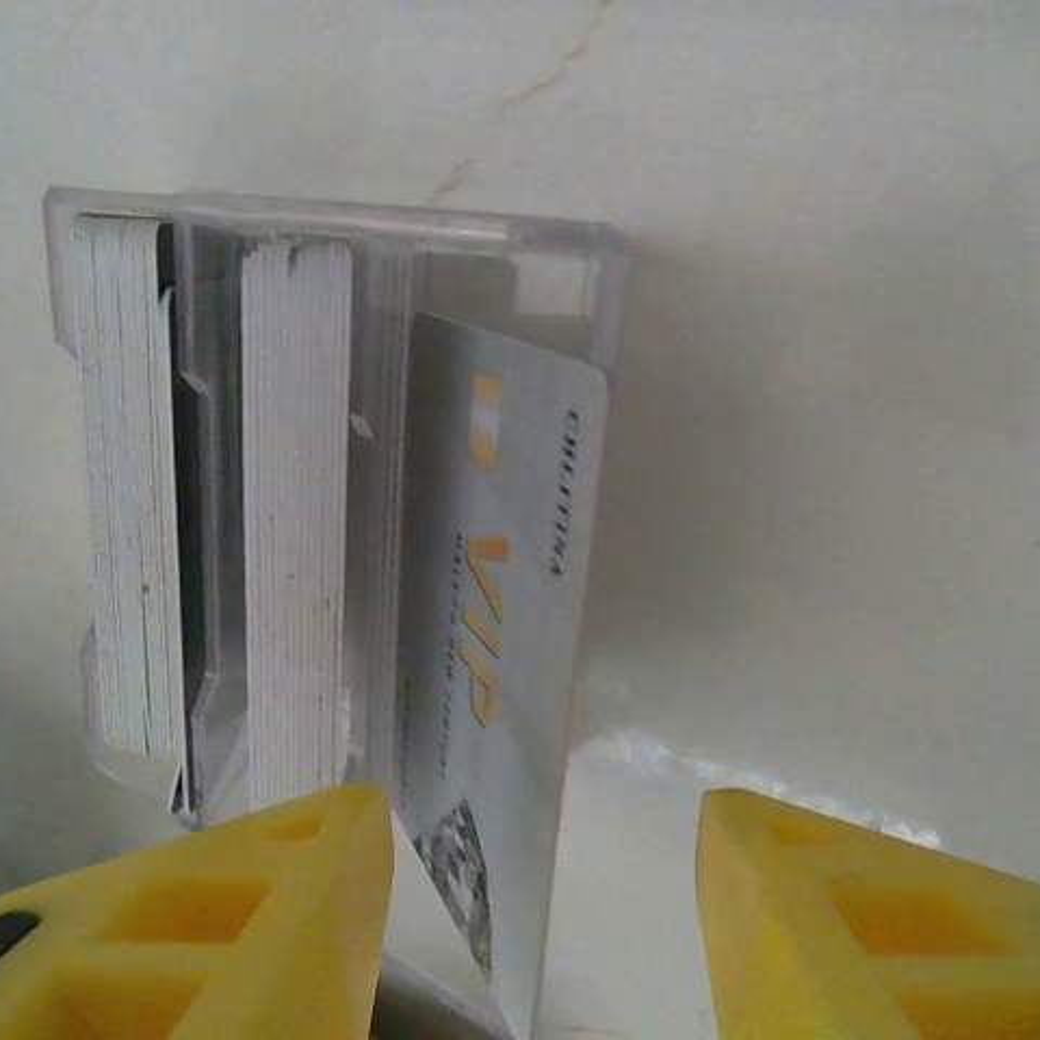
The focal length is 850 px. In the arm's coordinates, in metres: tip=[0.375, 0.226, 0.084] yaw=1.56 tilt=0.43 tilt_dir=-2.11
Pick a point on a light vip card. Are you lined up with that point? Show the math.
Light vip card: pixel (495, 586)
Spot straight below the gripper: (566, 792)
Gap right in the image ≈ -0.014 m
Gap up in the image ≈ 0.020 m
Image right, in the arm's axes = (cos(yaw), sin(yaw)) = (cos(1.56), sin(1.56)) = (0.011, 1.000)
Image up, in the arm's axes = (-sin(yaw), cos(yaw)) = (-1.000, 0.011)
Move = gap right · image right + gap up · image up = -0.014 · (0.011, 1.000) + 0.020 · (-1.000, 0.011) = (-0.020, -0.014) m
Goal = tip + move = (0.375, 0.226) + (-0.020, -0.014) = (0.355, 0.212) m
Distance to move = √((-0.020)² + (-0.014)²) = 0.024 m
Lined up (within 0.02 m)? 0.024 ≥ 0.02, so no
